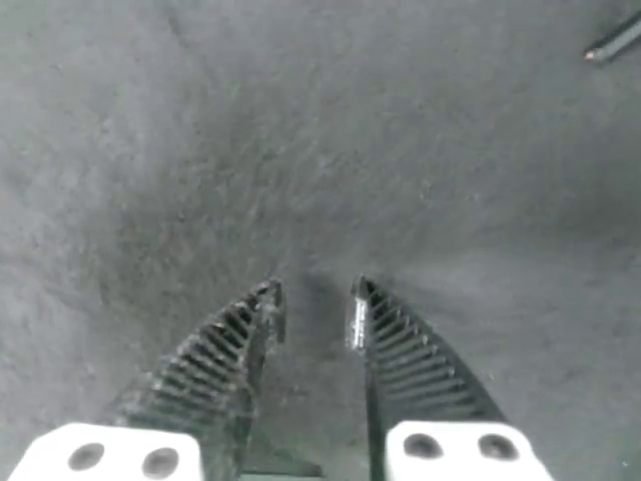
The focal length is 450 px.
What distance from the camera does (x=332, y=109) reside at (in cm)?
11.4

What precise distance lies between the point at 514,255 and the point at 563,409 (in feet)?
0.20

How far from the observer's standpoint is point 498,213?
124 mm

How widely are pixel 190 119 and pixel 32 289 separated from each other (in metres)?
0.08

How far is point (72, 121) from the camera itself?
118mm

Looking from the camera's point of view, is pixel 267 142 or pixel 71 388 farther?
pixel 71 388

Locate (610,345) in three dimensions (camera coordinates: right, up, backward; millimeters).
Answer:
(90, -34, -139)

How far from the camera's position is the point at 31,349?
0.15 m

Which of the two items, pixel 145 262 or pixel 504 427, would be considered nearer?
pixel 504 427

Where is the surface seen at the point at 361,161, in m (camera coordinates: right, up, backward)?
(0.012, 0.019, -0.119)

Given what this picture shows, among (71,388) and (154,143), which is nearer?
(154,143)

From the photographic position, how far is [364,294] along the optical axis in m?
0.12

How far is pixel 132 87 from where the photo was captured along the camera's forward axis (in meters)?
0.11

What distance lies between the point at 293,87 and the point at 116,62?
0.142ft

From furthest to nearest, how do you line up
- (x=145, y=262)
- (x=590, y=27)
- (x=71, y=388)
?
(x=71, y=388), (x=145, y=262), (x=590, y=27)

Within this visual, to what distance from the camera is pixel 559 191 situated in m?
0.12

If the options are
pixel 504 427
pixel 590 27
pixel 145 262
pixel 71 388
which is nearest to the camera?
pixel 504 427

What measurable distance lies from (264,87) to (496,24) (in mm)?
56

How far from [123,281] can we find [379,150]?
0.09 meters

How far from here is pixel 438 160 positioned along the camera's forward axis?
0.388ft

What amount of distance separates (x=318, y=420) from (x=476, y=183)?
95 millimetres

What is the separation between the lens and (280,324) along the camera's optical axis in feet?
0.39

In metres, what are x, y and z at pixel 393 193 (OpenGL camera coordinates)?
(0.021, 0.011, -0.123)
